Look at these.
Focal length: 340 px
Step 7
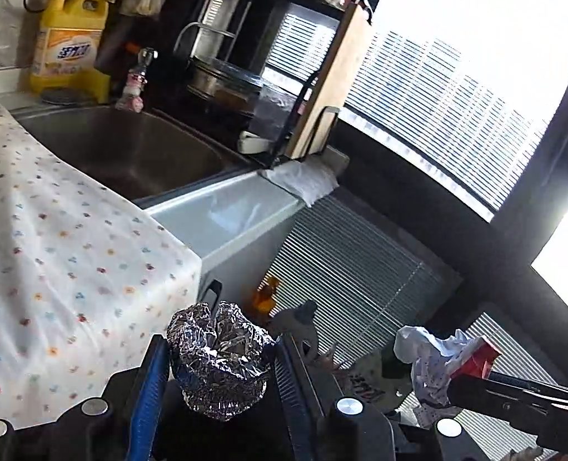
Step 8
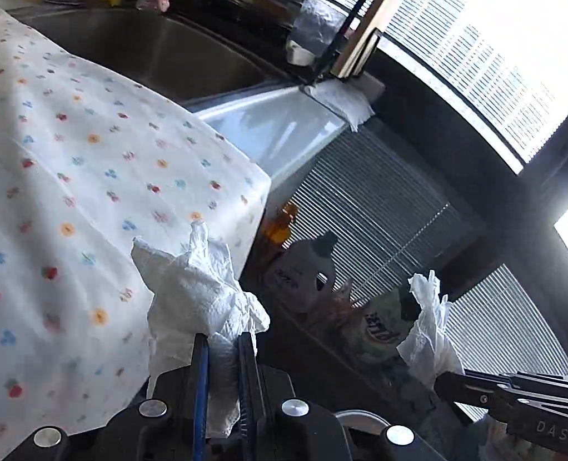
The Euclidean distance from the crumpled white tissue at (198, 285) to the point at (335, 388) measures 102.9 cm.
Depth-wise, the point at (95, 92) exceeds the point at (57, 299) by 10.5 cm.
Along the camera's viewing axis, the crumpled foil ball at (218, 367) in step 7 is 10.9 cm out.
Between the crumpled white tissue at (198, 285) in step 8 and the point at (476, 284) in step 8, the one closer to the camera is the crumpled white tissue at (198, 285) in step 8.
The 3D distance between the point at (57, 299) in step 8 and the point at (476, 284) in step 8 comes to 92.4 cm.
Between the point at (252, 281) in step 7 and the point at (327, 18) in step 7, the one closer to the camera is the point at (327, 18) in step 7.
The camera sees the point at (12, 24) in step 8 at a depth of 24.1 cm.
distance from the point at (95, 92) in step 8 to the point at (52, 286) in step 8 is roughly 17.8 cm
